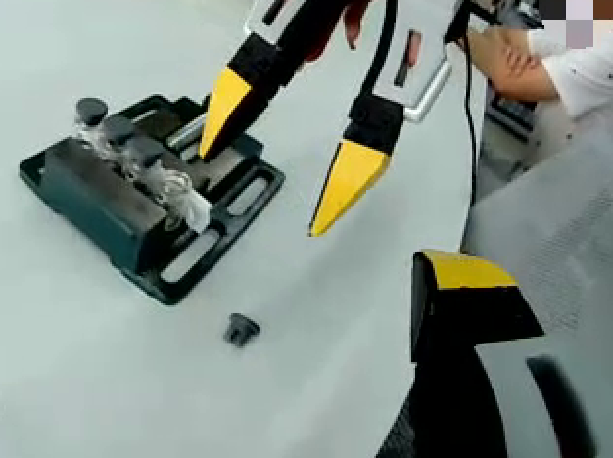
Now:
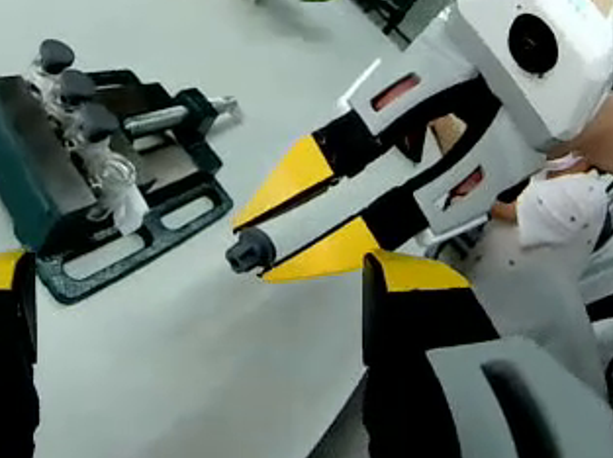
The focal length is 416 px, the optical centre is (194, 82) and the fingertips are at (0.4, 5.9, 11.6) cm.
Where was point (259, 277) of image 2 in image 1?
[311, 233]
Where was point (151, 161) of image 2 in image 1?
[200, 165]
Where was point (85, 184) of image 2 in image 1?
[153, 203]
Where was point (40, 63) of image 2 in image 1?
[81, 121]
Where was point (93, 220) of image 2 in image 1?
[170, 229]
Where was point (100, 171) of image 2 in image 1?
[162, 188]
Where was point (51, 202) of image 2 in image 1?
[133, 227]
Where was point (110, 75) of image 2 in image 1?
[142, 105]
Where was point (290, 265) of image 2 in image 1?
[326, 206]
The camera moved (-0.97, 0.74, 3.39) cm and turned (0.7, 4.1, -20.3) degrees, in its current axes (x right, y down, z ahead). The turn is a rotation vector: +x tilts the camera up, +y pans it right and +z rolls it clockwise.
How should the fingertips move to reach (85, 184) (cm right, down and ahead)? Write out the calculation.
In image 1: (153, 203)
Lens distortion: small
Corrected for the turn = (153, 203) rotated by (-0.7, -4.1, 20.3) degrees = (82, 183)
Disparity in x = 82 - 85 = -3 px, too small to triangulate
Estimated depth ~ 17.3 cm
Right of the camera ~ -4.8 cm
Down from the camera ~ 4.5 cm
From the fingertips = (right, down, depth) - fingertips = (-4.8, 4.5, 17.3) - (0.4, 5.9, 11.6) = (-5.2, -1.4, 5.7) cm
Between the fingers? no
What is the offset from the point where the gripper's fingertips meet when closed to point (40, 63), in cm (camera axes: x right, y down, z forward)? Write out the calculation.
In image 1: (81, 121)
Lens distortion: small
Corrected for the turn = (81, 121) rotated by (-0.7, -4.1, 20.3) degrees = (41, 79)
Disparity in y = 79 - 63 = 16 px
Pixels from centre = 79 - 82 = -3 px
Depth = (focal length * move down - pixels from centre * move ahead) / disparity = (416 * 0.74 - (-3) * 3.39) / 16 = (307.84 - (-10.17)) / 16 = 318.01 / 16 = 19.9 cm
Right of the camera ~ -7.8 cm
Down from the camera ~ -1.0 cm
From the fingertips = (right, down, depth) - fingertips = (-7.8, -1.0, 19.9) - (0.4, 5.9, 11.6) = (-8.2, -6.9, 8.3) cm
Between the fingers? no
